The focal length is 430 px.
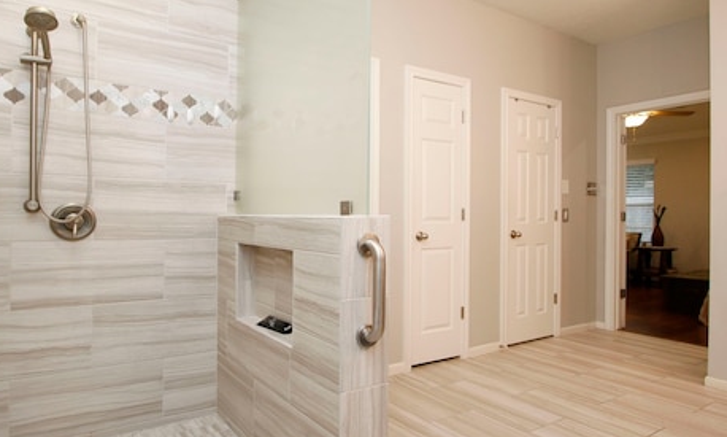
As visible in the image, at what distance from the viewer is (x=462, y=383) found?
2.87 meters

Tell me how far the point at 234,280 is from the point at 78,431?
951 millimetres

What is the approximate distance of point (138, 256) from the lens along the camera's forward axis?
1.95 metres

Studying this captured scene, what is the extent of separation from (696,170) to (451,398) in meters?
7.56

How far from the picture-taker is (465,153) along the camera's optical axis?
342 cm

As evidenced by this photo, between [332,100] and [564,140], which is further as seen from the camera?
[564,140]

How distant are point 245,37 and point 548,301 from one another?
11.1 feet

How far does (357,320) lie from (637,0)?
3655 mm

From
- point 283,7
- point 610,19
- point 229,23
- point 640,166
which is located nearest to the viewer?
point 283,7

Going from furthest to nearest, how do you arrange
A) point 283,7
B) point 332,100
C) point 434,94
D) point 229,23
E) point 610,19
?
point 610,19
point 434,94
point 229,23
point 283,7
point 332,100

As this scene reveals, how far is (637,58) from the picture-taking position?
14.0ft

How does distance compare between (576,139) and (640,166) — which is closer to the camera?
(576,139)

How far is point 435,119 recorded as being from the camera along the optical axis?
10.6 ft

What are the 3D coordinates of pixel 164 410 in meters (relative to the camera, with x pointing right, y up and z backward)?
(-0.98, -0.94, -2.03)

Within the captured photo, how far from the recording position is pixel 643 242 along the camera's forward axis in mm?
8493

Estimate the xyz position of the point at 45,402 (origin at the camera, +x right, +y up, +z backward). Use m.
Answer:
(-1.38, -0.80, -1.72)

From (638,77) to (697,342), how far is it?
7.76ft

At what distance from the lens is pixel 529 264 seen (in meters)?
3.93

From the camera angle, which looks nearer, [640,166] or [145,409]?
[145,409]

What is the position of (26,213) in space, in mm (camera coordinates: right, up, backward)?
(-1439, 20, -1673)

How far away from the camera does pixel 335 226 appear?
1361 millimetres

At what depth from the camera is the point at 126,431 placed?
1931 mm

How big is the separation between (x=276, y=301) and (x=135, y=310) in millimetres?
711
